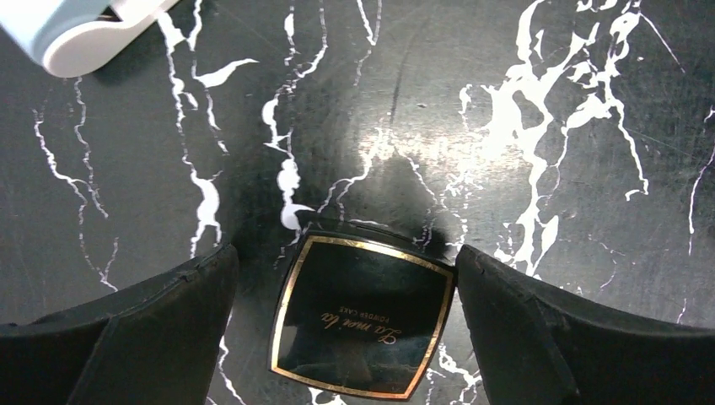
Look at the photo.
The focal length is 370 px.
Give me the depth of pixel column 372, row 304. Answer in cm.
Close to 13.9 centimetres.

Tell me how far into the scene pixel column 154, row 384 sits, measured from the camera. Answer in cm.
Depth: 8.5 centimetres.

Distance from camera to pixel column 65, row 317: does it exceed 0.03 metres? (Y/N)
Y.

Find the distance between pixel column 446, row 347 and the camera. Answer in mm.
Roughly 167 millimetres from the viewpoint.

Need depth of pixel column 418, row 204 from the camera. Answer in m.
It's 0.152 metres away.

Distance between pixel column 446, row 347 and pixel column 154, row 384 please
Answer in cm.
Just about 12.4 centimetres.

